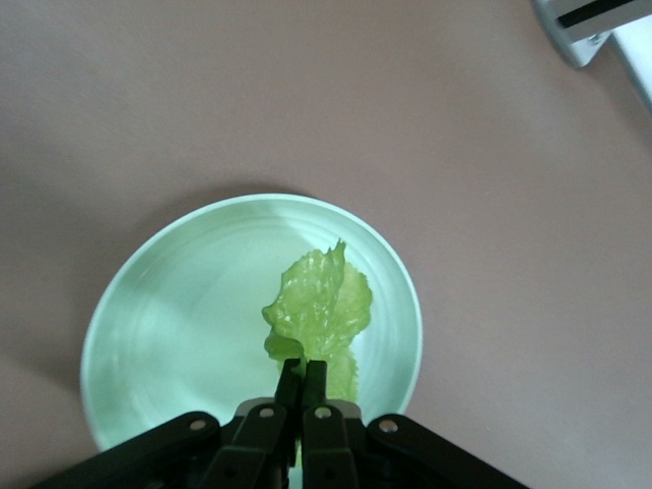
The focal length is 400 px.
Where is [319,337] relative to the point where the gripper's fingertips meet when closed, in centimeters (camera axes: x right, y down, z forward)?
(0.6, -2.5, 0.0)

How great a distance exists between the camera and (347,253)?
9.70 inches

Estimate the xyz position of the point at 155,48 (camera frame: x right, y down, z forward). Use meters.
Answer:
(-0.091, -0.105, 0.205)

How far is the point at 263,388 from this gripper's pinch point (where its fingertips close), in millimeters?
84

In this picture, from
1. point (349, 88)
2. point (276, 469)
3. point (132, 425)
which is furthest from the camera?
point (349, 88)

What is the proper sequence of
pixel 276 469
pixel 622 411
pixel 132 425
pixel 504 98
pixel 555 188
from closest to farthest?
pixel 276 469
pixel 132 425
pixel 504 98
pixel 555 188
pixel 622 411

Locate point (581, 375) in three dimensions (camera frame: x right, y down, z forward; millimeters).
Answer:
(230, 116, 357)

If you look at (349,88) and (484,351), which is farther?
(484,351)

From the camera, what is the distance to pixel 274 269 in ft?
0.763

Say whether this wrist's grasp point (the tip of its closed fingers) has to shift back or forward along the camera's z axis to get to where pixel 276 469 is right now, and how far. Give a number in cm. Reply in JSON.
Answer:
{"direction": "back", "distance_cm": 6.0}

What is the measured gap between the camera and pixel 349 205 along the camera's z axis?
25.5cm

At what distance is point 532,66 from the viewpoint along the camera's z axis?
0.943ft

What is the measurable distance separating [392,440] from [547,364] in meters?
0.297

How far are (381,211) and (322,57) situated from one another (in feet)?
0.334

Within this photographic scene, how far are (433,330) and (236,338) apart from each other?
0.146m

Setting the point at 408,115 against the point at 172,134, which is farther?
the point at 408,115

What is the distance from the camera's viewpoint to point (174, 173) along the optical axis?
0.218 metres

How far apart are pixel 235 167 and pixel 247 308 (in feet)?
0.269

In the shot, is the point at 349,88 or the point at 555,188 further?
the point at 555,188

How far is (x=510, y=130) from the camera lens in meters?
0.290

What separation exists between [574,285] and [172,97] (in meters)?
0.340

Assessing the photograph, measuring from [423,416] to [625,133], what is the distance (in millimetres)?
288

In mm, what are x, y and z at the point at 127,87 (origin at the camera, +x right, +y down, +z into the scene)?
(-105, -84, 204)

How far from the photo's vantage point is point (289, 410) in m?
0.126

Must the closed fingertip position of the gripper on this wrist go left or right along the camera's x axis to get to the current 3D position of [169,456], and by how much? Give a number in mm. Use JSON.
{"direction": "left", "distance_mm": 30}

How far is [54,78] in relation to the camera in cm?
19.3

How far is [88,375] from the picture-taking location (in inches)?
7.70
